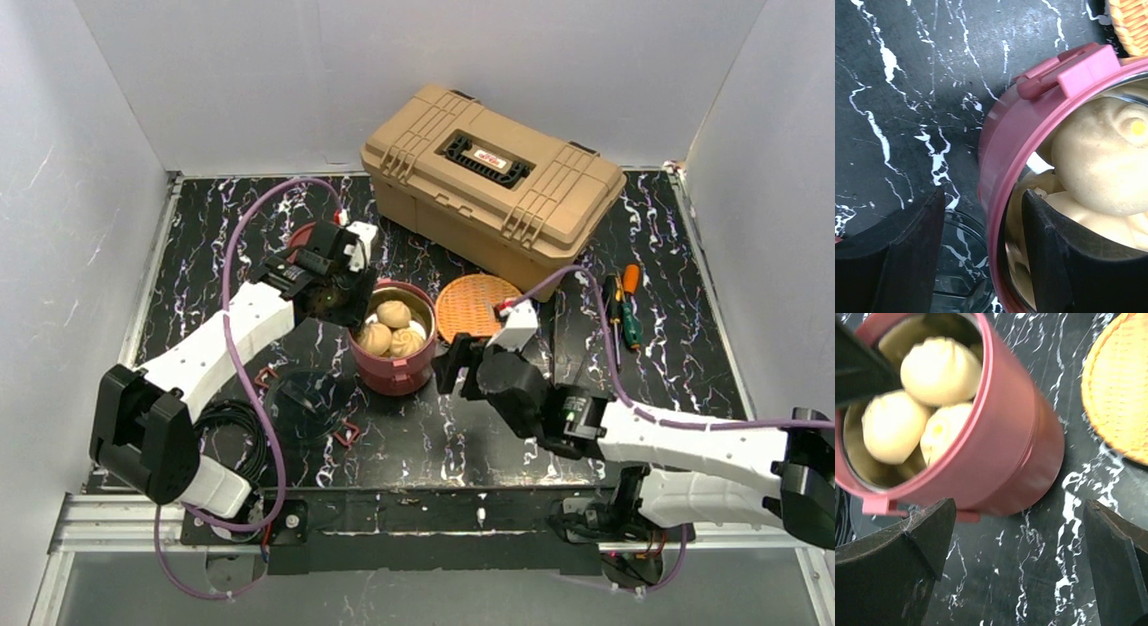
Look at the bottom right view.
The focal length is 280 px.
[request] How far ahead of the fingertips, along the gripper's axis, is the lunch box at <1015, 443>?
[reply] 0.06 m.
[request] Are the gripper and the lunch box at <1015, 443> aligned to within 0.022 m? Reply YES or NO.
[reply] YES.
